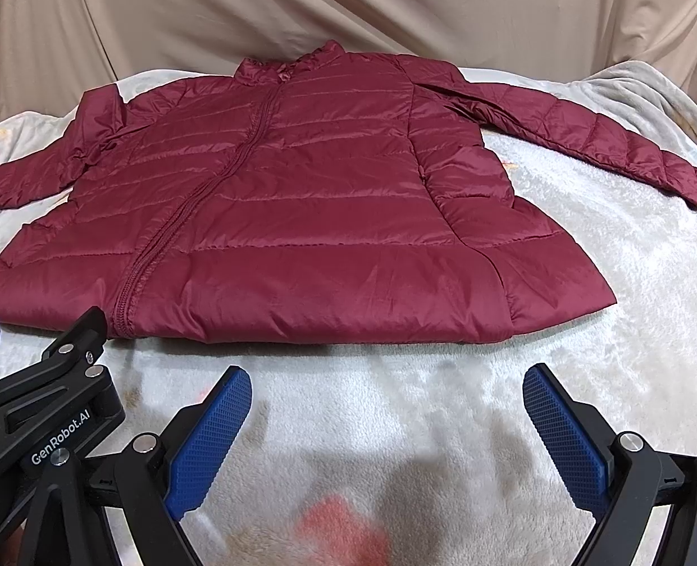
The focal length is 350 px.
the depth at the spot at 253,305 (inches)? ~5.5 in.
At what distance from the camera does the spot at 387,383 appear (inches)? ~6.0 in.
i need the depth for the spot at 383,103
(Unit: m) ~0.366 m.
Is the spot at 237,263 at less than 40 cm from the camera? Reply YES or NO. YES.
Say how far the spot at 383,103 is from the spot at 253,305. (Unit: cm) ~32.3 cm.
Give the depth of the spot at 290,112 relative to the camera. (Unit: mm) ~373 mm.
